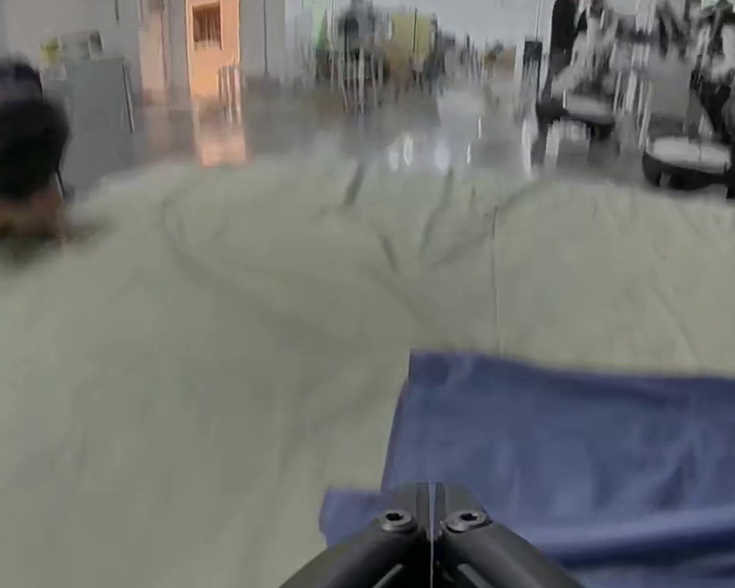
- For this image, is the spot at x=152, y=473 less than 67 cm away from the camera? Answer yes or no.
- Yes.
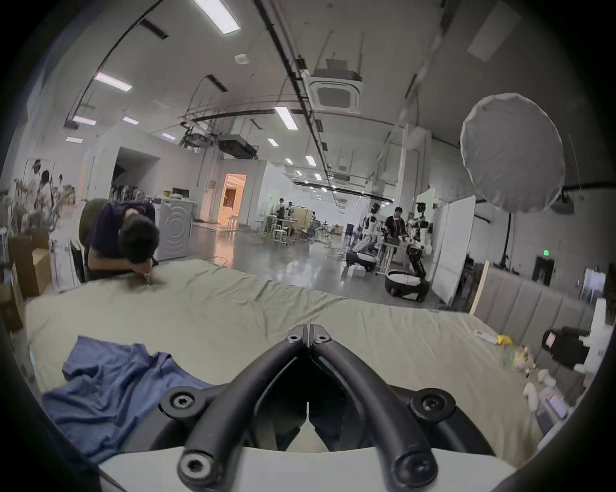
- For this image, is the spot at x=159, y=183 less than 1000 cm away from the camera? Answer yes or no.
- Yes.
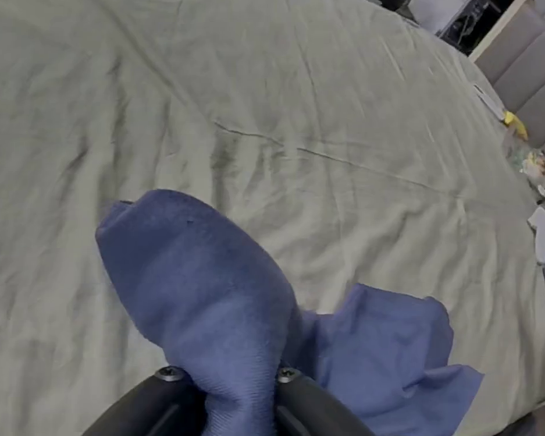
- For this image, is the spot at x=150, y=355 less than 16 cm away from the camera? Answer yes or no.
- No.
